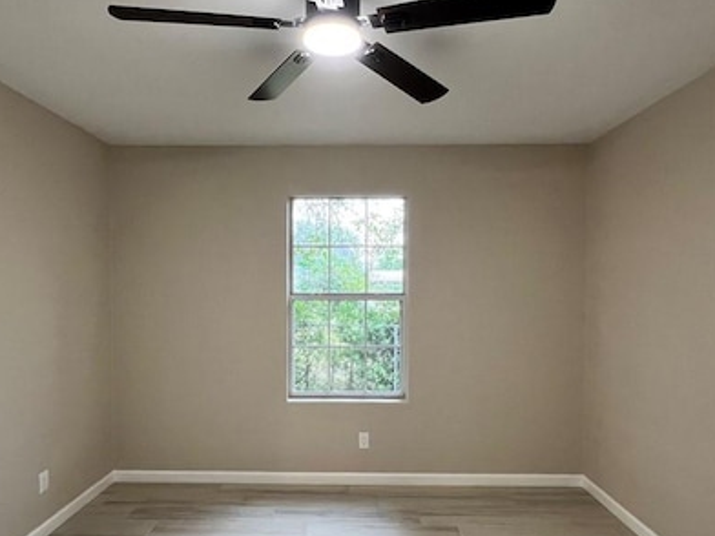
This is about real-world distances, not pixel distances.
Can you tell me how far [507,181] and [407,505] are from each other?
2.32 m

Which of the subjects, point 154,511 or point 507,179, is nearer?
point 154,511

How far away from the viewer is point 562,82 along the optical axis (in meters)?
2.74

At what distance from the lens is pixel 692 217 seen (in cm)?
271

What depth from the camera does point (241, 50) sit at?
2332 millimetres

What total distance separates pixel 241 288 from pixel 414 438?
1.64 metres

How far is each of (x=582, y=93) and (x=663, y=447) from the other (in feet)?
6.28

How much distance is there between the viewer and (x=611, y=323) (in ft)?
11.5

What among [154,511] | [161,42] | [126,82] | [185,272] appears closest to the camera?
[161,42]

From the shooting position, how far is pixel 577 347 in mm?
3881

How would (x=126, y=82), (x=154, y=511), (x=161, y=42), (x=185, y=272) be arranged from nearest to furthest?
(x=161, y=42), (x=126, y=82), (x=154, y=511), (x=185, y=272)

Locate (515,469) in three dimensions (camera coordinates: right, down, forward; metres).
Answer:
(1.12, 1.44, 3.82)

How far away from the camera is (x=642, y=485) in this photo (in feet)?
10.0

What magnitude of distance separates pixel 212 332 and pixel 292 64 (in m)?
2.38

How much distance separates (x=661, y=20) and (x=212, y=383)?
3.29 m

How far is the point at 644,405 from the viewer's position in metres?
3.08

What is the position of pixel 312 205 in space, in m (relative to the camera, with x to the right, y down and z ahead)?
(-0.33, -0.45, 4.01)

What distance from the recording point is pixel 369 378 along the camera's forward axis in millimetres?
3962

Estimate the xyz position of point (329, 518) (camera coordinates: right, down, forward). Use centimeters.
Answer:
(-17, 152, 320)

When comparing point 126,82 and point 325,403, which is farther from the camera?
point 325,403

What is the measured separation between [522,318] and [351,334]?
4.04 ft

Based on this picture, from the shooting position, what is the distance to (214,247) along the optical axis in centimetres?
387
